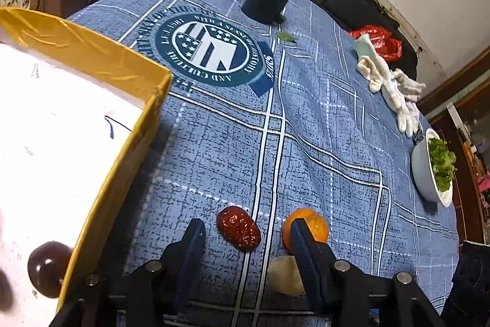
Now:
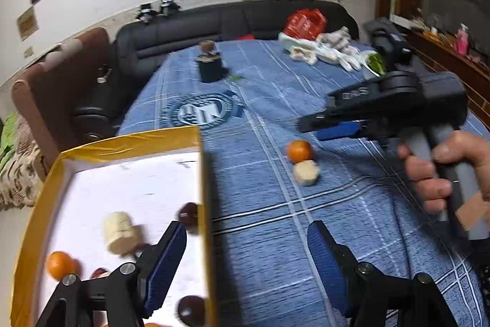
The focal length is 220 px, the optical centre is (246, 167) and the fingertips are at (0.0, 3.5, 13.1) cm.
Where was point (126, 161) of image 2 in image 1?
[47, 62]
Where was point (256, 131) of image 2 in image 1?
[265, 137]
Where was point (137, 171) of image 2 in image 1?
[46, 86]
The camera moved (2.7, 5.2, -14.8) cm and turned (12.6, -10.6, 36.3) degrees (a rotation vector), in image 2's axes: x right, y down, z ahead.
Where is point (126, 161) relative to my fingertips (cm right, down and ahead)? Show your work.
In image 1: (47, 62)
Lens distortion: too large to triangulate
Depth ≈ 28.3 cm
Right of the camera ≈ -17.2 cm
Down from the camera ≈ -0.7 cm
Offset = (right, down, depth) - fingertips = (-17.2, -0.7, 28.3) - (0.0, 3.5, 13.1) = (-17.2, -4.2, 15.2) cm
Would closing now pinch that exact spot? no
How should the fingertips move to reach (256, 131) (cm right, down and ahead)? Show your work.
In image 1: (265, 137)
Lens distortion: small
With the camera's turn undone = (265, 137) rotated by (-12.6, 10.6, -36.3) degrees = (297, 164)
Parallax in x = 297 - 256 = 41 px
Pixels from centre = 297 - 246 = 51 px
Depth = (focal length * move right - pixels from centre * move ahead) / parallax = (220 * 2.7 - 51 * (-14.8)) / 41 = (594 - (-754.8)) / 41 = 1348.8 / 41 = 32.9 cm
Right of the camera = (x - centre x) * depth / focal length = (256 - 246) * 32.9 / 220 = 1.5 cm
Down from the camera = (y - centre y) * depth / focal length = (131 - 167) * 32.9 / 220 = -5.4 cm
Offset = (right, down, depth) - fingertips = (1.5, -5.4, 32.9) - (0.0, 3.5, 13.1) = (1.5, -8.9, 19.8) cm
Would closing now pinch that exact spot? no
